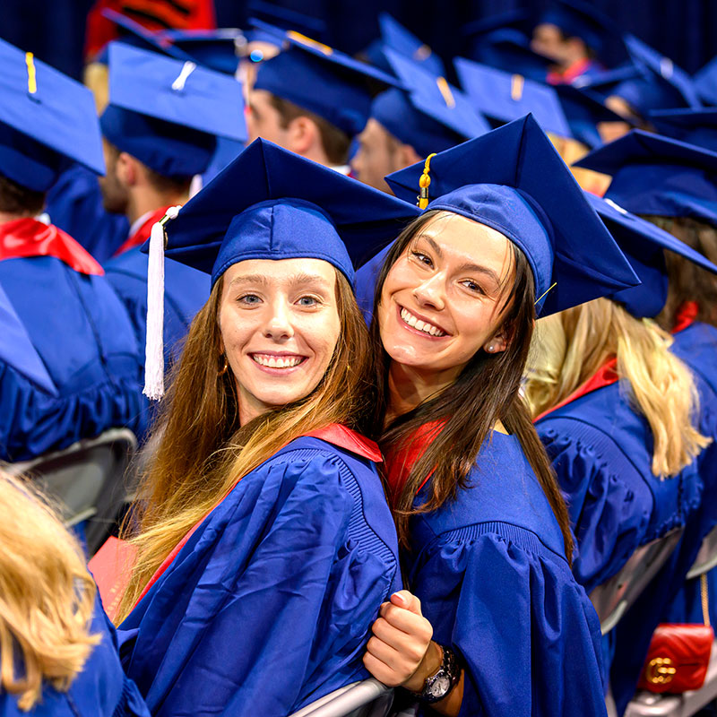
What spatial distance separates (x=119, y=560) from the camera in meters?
1.78

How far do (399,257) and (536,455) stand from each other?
1.58 feet

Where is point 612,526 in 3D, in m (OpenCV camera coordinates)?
(0.55, 0.37, 2.04)

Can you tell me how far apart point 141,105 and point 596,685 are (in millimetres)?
2350

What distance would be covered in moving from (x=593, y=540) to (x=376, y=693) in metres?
0.81

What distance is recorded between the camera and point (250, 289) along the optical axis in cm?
167

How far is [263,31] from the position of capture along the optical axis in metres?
5.32

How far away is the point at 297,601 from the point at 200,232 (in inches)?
30.6

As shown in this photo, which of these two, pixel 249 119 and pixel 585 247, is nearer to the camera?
pixel 585 247

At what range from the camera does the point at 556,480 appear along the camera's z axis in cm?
190

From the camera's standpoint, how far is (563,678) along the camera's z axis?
164 cm

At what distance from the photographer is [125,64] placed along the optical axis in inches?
127

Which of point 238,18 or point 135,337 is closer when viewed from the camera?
point 135,337

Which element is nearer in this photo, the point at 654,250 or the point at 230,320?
the point at 230,320

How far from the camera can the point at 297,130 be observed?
12.9 ft

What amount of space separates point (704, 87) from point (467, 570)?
5.01m

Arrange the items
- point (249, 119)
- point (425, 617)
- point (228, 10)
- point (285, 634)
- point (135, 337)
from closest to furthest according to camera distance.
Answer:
point (285, 634)
point (425, 617)
point (135, 337)
point (249, 119)
point (228, 10)

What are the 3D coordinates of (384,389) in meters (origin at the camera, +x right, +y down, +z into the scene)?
(0.05, 0.06, 1.94)

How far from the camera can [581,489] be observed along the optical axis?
2080mm

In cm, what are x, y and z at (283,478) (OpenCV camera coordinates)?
(-12, 18, 145)

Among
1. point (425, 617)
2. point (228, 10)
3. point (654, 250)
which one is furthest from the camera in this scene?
point (228, 10)

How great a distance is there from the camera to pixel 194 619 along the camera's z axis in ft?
4.48

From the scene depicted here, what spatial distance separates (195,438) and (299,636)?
0.55 metres
